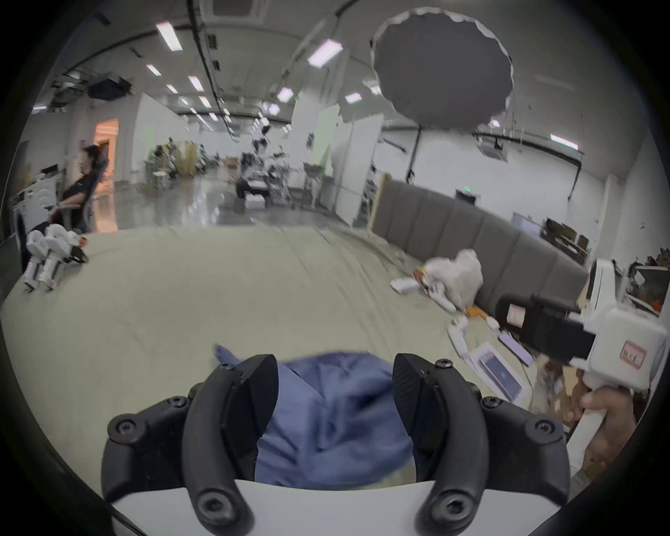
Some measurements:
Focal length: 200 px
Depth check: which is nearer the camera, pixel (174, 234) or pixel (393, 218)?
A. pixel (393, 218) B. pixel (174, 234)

B. pixel (174, 234)

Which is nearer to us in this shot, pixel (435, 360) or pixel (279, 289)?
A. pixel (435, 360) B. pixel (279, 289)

A. pixel (435, 360)

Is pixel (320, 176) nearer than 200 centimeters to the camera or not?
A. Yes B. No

B. No

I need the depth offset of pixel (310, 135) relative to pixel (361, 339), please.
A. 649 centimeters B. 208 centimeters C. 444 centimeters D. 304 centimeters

C. 444 centimeters

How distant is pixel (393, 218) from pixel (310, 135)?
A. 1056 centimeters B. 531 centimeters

B. 531 centimeters

